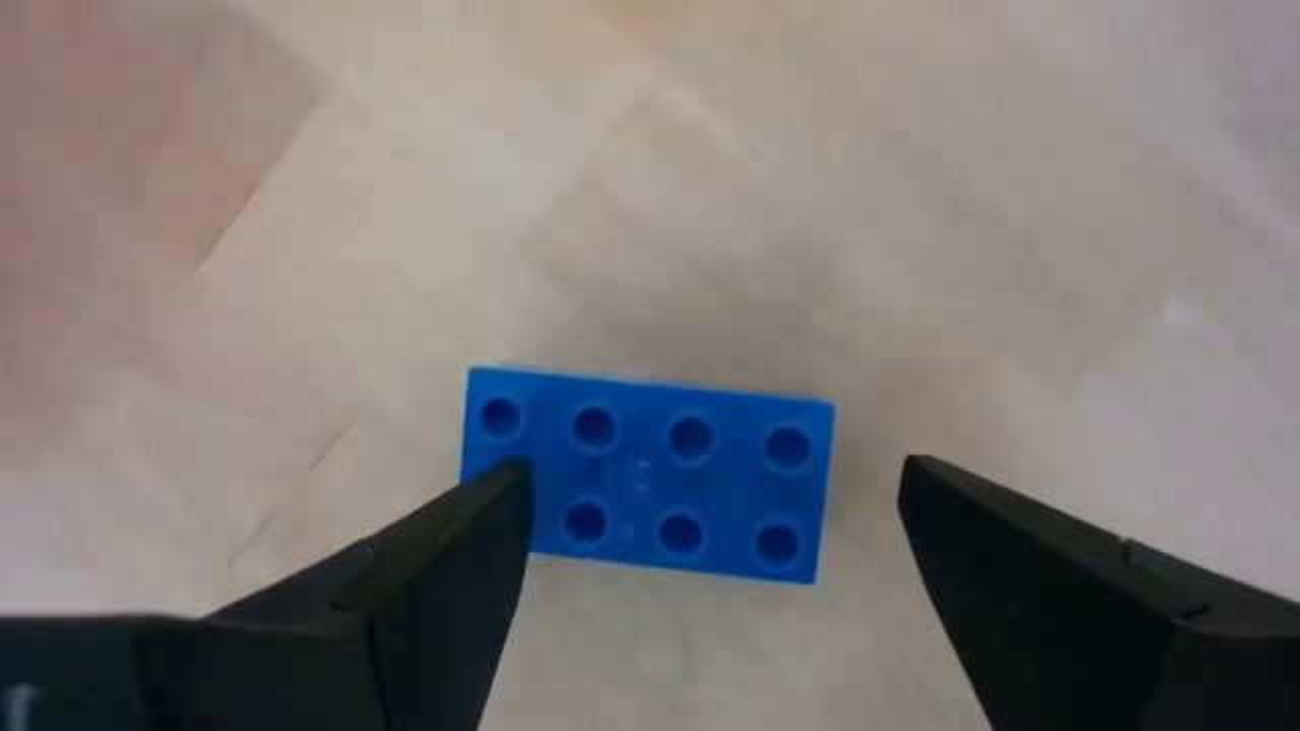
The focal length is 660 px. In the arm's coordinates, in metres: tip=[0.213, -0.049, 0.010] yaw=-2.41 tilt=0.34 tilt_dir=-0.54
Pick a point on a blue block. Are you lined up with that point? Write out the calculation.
Blue block: at (651, 472)
Going straight down, the gripper lands at: (716, 475)
Gap right in the image ~ -0.011 m
Gap up in the image ~ 0.001 m
Image right, in the arm's axes = (cos(yaw), sin(yaw)) = (cos(-2.41), sin(-2.41)) = (-0.744, -0.668)
Image up, in the arm's axes = (-sin(yaw), cos(yaw)) = (0.668, -0.744)
Move = gap right * image right + gap up * image up = -0.011 * (-0.744, -0.668) + 0.001 * (0.668, -0.744) = (0.009, 0.007) m
New position = tip + move = (0.213, -0.049) + (0.009, 0.007) = (0.222, -0.042) m
Length of the move = sqrt(0.009**2 + 0.007**2) = 0.011 m
Lined up (within 0.02 m)? 0.011 < 0.02, so yes
